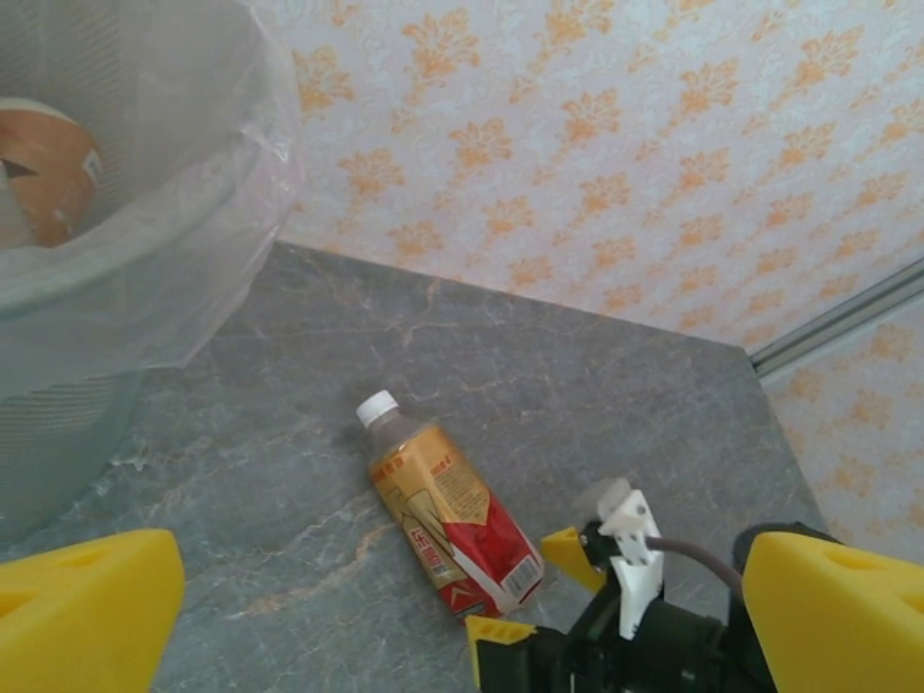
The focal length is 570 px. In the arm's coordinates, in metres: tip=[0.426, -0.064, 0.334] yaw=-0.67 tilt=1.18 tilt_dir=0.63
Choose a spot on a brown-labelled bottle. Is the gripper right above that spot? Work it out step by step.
Brown-labelled bottle: at (454, 511)
Where the gripper would land: below the picture
Error right in the picture ≈ 0.146 m
Error up in the picture ≈ 0.118 m
Picture right, in the arm's axes = (cos(yaw), sin(yaw)) = (cos(-0.67), sin(-0.67)) = (0.784, -0.621)
Picture up, in the arm's axes = (-sin(yaw), cos(yaw)) = (0.621, 0.784)
Move = error right × picture right + error up × picture up = 0.146 × (0.784, -0.621) + 0.118 × (0.621, 0.784) = (0.188, 0.002) m
Goal = tip + move = (0.426, -0.064) + (0.188, 0.002) = (0.614, -0.062) m
Length of the move = √(0.188² + 0.002²) = 0.188 m
Lined up (within 0.02 m)? 0.188 ≥ 0.02, so no
